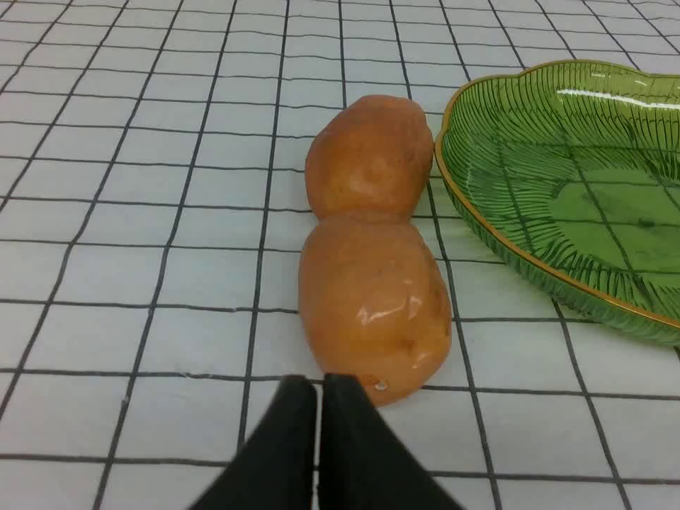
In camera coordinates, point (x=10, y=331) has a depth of 0.277 m.
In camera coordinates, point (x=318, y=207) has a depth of 0.329 m.
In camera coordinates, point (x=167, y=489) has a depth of 0.230 m.
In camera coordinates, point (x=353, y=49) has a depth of 0.522 m.
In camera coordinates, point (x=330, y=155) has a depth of 0.321 m.
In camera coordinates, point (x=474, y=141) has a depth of 0.397 m.
